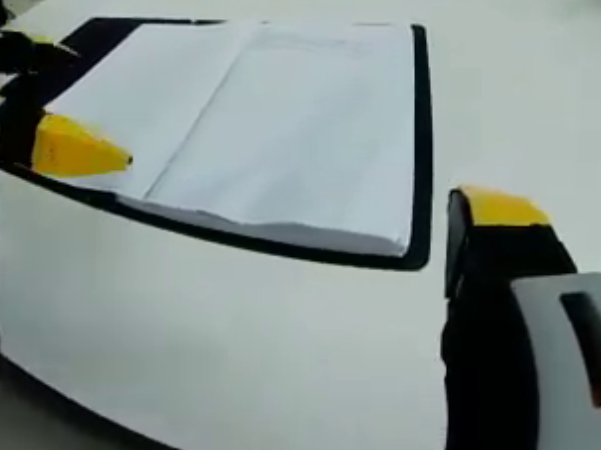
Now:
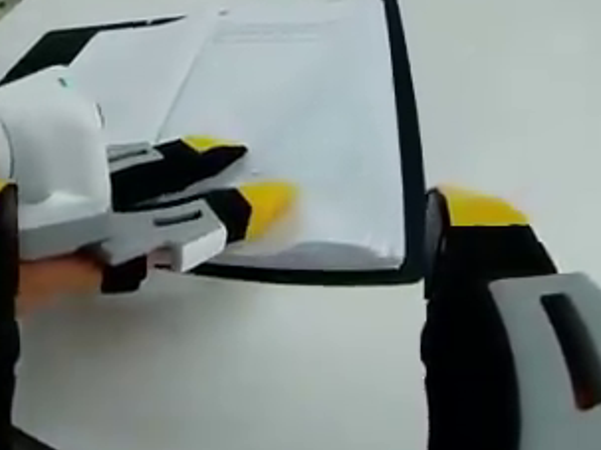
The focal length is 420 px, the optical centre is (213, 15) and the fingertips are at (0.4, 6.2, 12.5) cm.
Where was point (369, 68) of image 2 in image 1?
[394, 86]
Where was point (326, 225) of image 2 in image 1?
[340, 214]
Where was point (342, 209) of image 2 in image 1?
[357, 202]
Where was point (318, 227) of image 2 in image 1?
[333, 216]
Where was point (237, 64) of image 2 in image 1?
[272, 69]
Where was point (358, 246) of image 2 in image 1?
[367, 235]
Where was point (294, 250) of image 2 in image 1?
[308, 232]
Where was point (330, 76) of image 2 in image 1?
[358, 89]
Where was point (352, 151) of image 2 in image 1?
[371, 155]
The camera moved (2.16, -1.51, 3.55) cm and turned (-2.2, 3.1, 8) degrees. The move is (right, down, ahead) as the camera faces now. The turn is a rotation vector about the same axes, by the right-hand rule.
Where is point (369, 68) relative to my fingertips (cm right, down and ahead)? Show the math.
Match in image 1: (394, 86)
Lens distortion: large, but it has little effect on this depth
Corrected for the turn = (394, 86) rotated by (2.2, -3.1, -8) degrees = (374, 45)
Shift in y = 45 − 68 = -23 px
Pixels from centre = 45 − 15 = 30 px
Depth = (focal length × move down − pixels from centre × move ahead) / shift = (420 × (-1.51) − 30 × 3.55) / (-23) = (-634.2 − 106.5) / (-23) = -740.7 / (-23) = 32.2 cm
Right of the camera ≈ 12.7 cm
Down from the camera ≈ 4.3 cm
Offset = (right, down, depth) − fingertips = (12.7, 4.3, 32.2) − (0.4, 6.2, 12.5) = (12.3, -1.9, 19.7) cm
Between the fingers? no
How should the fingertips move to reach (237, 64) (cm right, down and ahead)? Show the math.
Match in image 1: (272, 69)
Lens distortion: small
Corrected for the turn = (272, 69) rotated by (2.2, -3.1, -8) degrees = (255, 45)
Shift in y = 45 − 64 = -19 px
Pixels from centre = 45 − 15 = 30 px
Depth = (focal length × move down − pixels from centre × move ahead) / shift = (420 × (-1.51) − 30 × 3.55) / (-19) = (-634.2 − 106.5) / (-19) = -740.7 / (-19) = 39.0 cm
Right of the camera = (x − centre x) × depth / focal length = (237 − 213) × 39.0 / 420 = 2.2 cm
Down from the camera = (y − centre y) × depth / focal length = (64 − 15) × 39.0 / 420 = 4.5 cm
Offset = (right, down, depth) − fingertips = (2.2, 4.5, 39.0) − (0.4, 6.2, 12.5) = (1.8, -1.7, 26.5) cm
Between the fingers? no
